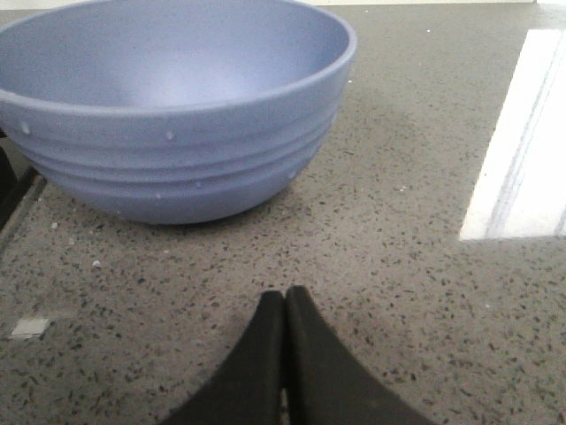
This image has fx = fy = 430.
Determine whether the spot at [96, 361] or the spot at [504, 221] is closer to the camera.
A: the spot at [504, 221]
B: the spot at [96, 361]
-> B
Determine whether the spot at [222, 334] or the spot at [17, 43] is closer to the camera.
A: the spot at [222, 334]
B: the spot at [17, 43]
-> A
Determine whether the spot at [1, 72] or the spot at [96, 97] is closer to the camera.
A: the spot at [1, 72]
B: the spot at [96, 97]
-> A
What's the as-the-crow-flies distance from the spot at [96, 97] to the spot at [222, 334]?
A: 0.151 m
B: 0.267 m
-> A
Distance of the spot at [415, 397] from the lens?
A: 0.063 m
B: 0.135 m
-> B
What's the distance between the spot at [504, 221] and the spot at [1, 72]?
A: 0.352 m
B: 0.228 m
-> B
